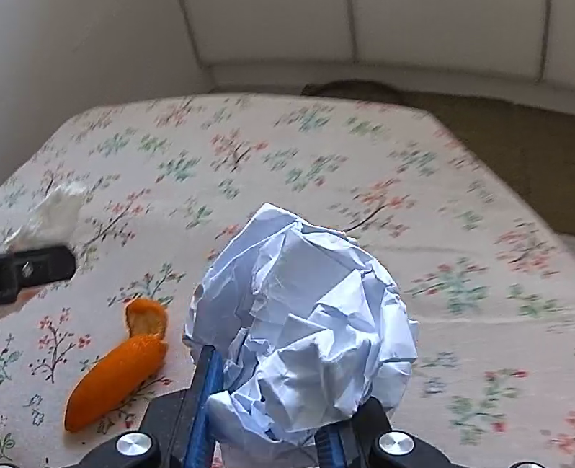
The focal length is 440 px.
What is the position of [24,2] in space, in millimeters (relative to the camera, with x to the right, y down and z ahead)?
(-420, -384, 559)

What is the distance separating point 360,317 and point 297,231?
3.2 centimetres

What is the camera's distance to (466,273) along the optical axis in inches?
10.61

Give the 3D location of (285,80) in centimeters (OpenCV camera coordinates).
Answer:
(-0.2, -37.3, 103.8)

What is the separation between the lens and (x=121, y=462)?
0.068m

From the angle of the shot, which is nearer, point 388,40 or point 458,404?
point 458,404

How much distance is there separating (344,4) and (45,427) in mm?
884

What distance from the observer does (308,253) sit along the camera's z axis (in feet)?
0.378

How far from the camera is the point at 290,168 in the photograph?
1.170 feet

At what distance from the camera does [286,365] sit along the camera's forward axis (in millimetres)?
92

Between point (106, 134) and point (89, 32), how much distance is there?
0.404m

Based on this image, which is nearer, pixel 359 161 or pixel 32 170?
pixel 359 161

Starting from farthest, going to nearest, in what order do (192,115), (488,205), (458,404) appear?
(192,115) → (488,205) → (458,404)

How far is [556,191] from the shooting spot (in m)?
0.667

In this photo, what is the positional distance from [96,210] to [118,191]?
0.026 metres

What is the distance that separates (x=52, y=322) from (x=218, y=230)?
0.141 metres

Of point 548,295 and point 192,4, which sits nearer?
point 548,295

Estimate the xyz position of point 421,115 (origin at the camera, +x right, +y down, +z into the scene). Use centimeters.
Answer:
(12.7, -11.3, 39.7)

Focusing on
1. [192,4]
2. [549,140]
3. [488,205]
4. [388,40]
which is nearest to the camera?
[488,205]

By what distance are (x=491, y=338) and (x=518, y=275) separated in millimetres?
57

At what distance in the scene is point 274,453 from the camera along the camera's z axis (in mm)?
90

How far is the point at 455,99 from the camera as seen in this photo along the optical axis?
91.0 centimetres

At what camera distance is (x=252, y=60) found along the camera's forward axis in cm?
100.6
